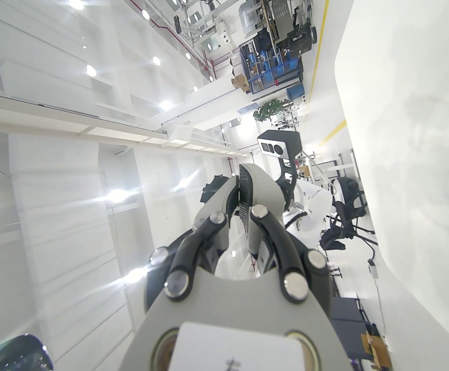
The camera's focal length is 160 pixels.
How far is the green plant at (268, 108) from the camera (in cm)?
568.8
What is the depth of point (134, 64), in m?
4.405
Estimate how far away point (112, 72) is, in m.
3.893
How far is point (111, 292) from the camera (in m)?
3.461
